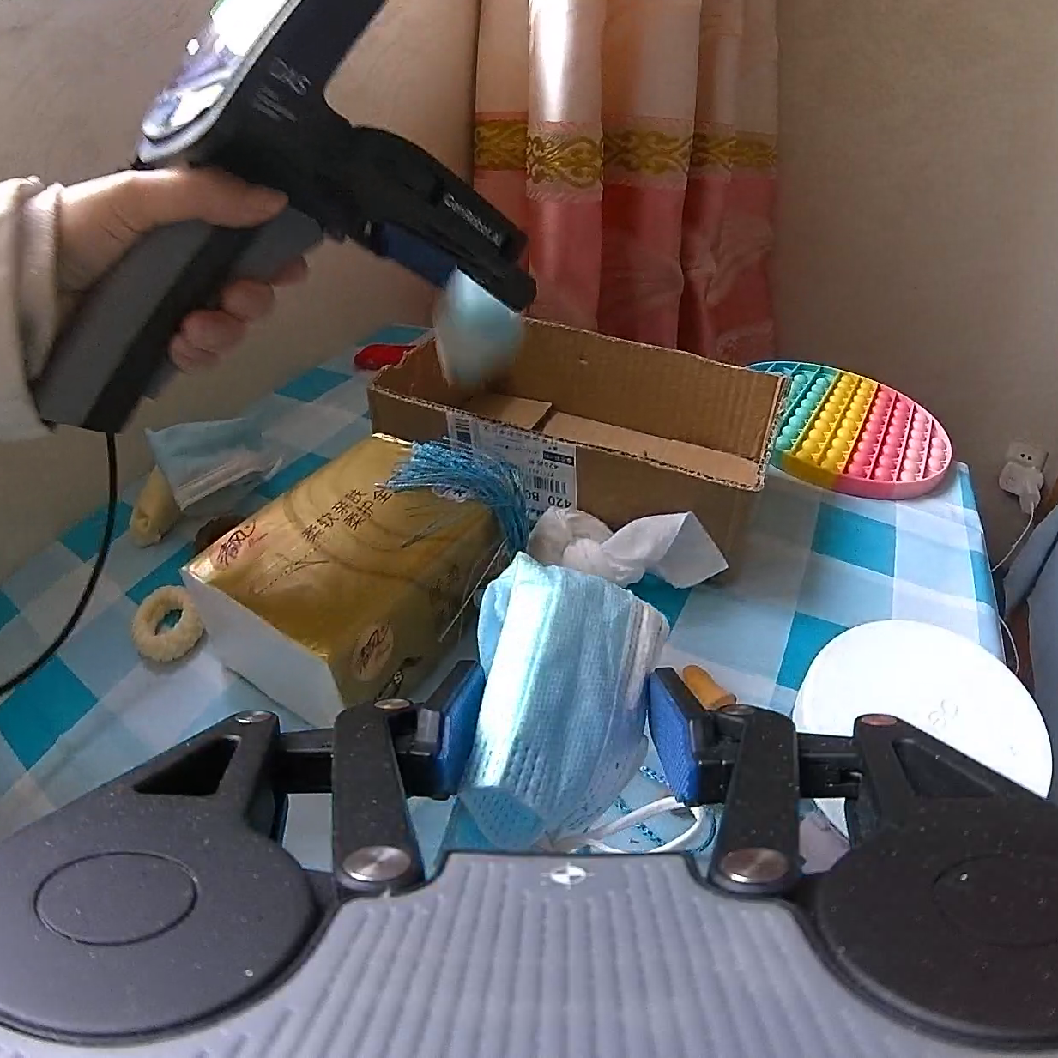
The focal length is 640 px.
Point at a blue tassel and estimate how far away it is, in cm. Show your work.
Position in the image: (469, 474)
Endpoints: (411, 454), (531, 524)
Span in the image = √((531 − 411)² + (524 − 454)²) = 139 px
Actual span ≈ 6.5 cm
Distance from the camera = focal length × actual span / span in the image = 640 × 6.5 / 139 = 29.9 cm
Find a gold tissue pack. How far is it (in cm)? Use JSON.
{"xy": [350, 578], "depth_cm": 23.4}
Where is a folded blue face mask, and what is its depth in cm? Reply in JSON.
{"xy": [565, 698], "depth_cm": 12.2}
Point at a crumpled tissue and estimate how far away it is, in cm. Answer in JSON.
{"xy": [632, 543], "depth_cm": 30.1}
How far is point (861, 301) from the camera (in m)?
1.001
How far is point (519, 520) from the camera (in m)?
0.283
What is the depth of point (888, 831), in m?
0.057
